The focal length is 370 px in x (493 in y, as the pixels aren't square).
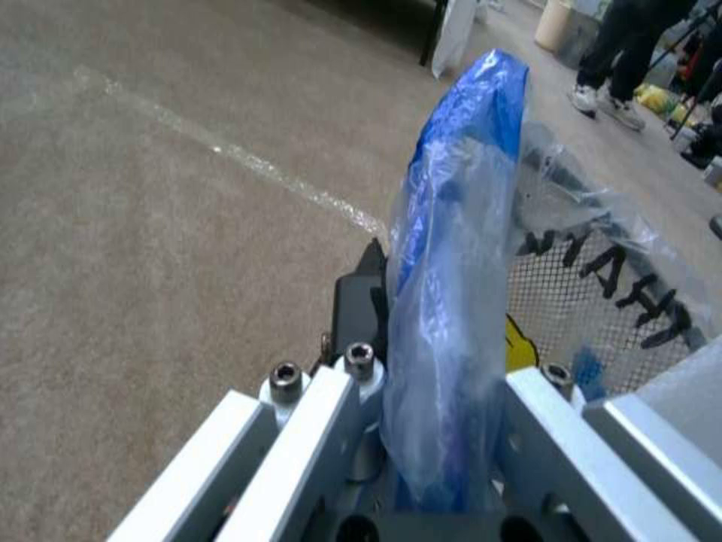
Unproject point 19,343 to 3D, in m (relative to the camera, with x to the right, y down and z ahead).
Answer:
(-0.382, 0.061, 0.404)

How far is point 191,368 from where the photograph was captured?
446mm

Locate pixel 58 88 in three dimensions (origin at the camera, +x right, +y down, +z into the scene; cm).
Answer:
(-58.7, -26.2, 69.9)

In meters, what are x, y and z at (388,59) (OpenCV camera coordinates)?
(0.102, -0.619, 1.435)

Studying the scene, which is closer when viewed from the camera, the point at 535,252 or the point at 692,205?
the point at 535,252

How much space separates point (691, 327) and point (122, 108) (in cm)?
88.2

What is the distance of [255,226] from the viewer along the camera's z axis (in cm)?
63.4

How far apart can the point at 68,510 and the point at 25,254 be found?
28.3 centimetres

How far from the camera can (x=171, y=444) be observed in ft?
1.274

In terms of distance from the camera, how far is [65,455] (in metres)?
0.354

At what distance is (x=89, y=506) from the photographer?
1.104ft

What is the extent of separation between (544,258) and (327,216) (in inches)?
21.56

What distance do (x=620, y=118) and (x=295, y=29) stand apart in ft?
6.140

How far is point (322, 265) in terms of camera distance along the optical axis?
62.4cm

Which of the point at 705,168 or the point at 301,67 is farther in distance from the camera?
the point at 705,168

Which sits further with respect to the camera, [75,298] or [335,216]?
[335,216]

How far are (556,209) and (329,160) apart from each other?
2.297 ft

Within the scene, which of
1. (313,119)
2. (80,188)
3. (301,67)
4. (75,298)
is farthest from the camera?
(301,67)

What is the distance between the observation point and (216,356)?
466mm

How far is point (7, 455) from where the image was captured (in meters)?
0.341

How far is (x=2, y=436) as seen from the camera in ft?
1.145

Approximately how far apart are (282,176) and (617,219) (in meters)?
0.648

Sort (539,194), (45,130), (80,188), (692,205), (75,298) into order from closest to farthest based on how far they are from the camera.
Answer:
(539,194), (75,298), (80,188), (45,130), (692,205)
